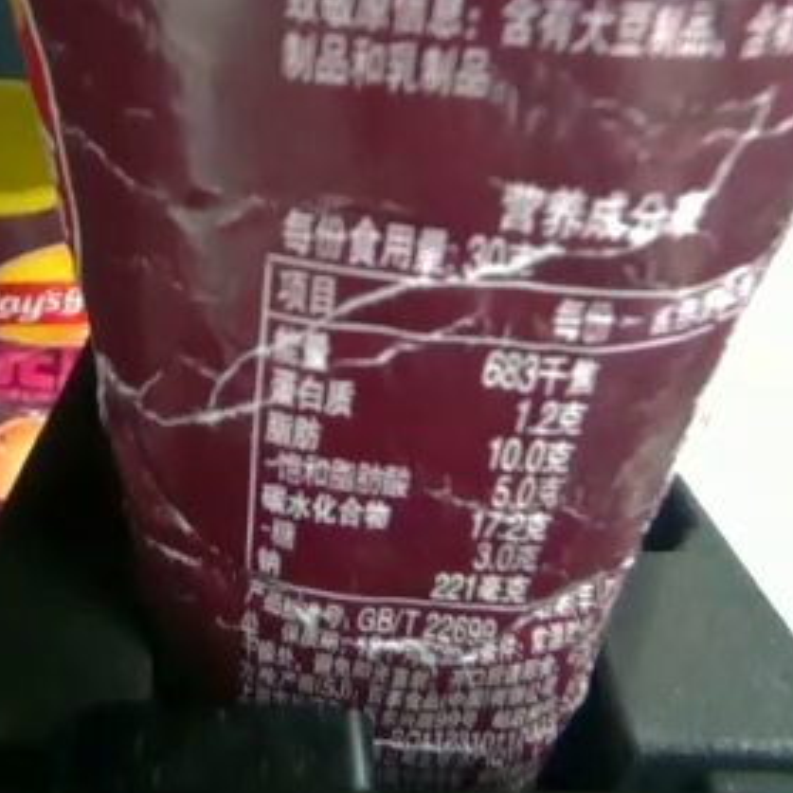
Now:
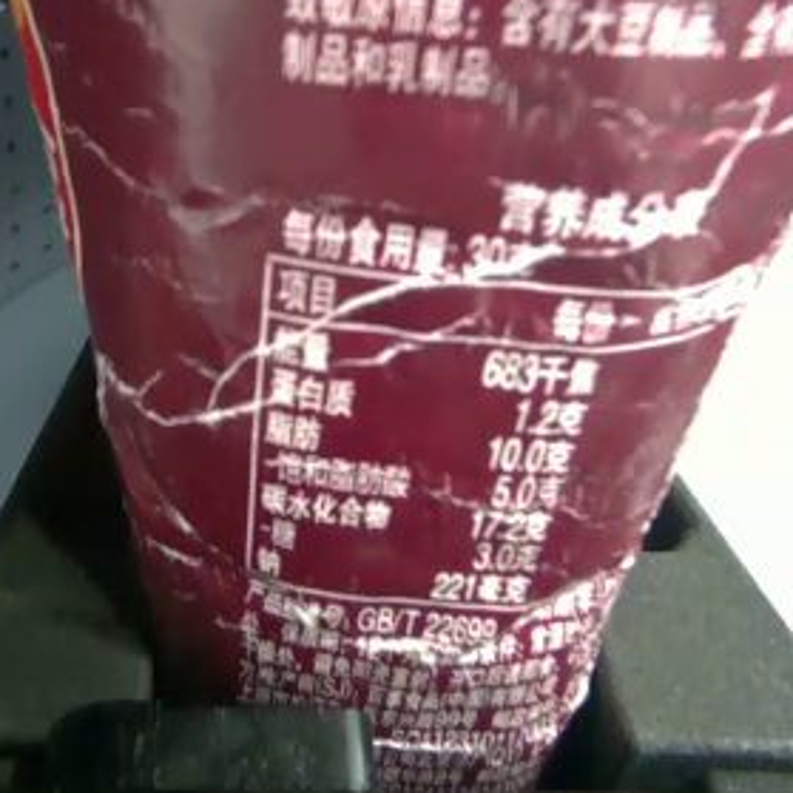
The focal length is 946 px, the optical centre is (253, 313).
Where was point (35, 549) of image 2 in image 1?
on the gripper
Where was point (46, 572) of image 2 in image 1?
on the gripper
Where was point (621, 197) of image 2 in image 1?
on the gripper
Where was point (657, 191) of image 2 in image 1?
on the gripper
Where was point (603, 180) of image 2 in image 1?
on the gripper
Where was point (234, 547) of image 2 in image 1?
on the gripper
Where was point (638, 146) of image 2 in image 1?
on the gripper
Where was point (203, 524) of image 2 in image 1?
on the gripper
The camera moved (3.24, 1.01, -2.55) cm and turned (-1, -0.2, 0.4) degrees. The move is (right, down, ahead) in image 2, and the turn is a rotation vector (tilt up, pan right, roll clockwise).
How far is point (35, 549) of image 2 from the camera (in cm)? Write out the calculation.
Same point in image 1: it moves with the camera, so can't triangulate
Depth by eye: about 8.2 cm
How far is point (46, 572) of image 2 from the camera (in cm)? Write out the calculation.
Same point in image 1: it moves with the camera, so can't triangulate
Depth by eye: about 8.1 cm
